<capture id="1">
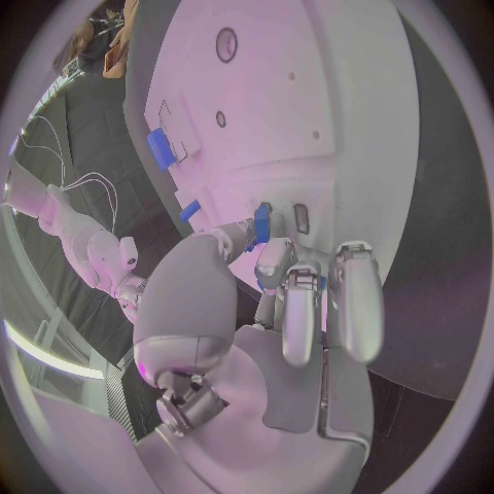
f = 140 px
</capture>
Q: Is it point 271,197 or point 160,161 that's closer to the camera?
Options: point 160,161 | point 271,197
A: point 271,197
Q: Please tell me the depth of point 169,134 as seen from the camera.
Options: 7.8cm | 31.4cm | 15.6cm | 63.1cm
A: 15.6cm
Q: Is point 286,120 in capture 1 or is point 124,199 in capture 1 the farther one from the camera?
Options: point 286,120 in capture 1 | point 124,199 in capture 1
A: point 124,199 in capture 1
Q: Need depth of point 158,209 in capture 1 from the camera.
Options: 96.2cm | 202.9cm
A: 96.2cm
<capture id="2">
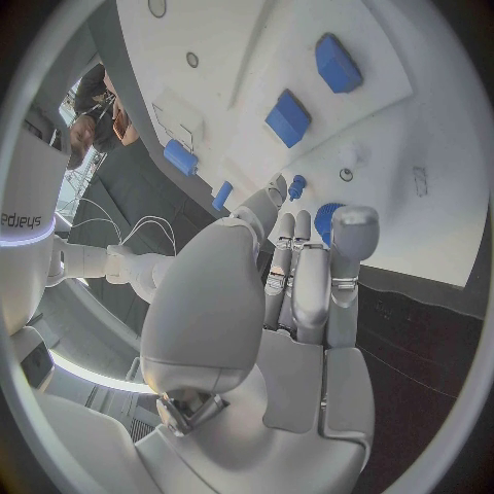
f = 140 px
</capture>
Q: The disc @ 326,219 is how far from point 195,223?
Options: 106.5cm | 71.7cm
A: 106.5cm
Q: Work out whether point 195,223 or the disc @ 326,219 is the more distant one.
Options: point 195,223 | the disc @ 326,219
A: point 195,223
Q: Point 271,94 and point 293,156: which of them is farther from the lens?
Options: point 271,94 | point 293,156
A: point 293,156
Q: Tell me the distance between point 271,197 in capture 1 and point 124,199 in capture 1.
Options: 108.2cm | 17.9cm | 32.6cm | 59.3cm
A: 108.2cm
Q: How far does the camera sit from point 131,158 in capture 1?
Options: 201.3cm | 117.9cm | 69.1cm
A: 69.1cm
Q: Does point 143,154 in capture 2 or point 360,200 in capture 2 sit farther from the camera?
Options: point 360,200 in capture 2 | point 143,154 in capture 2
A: point 143,154 in capture 2
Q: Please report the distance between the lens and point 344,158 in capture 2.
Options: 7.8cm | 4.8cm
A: 7.8cm
